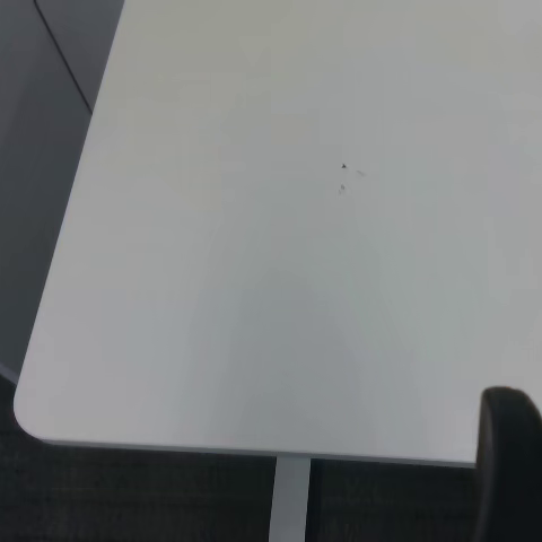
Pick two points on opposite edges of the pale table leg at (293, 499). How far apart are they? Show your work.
True size ≈ 6.4 cm
Endpoints: (272, 498), (307, 501)
Size in pixels = √((307 - 272)² + (501 - 498)²) = 35 px
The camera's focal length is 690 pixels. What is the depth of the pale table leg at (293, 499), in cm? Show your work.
Distance = focal length × true size / size in pixels = 690 × 6.4 / 35 = 126.2 cm
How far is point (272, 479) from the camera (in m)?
1.313
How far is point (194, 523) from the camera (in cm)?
128.2
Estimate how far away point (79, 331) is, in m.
0.518
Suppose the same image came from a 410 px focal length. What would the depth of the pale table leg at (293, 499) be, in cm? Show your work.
Distance = focal length × true size / size in pixels = 410 × 6.4 / 35 = 75.0 cm
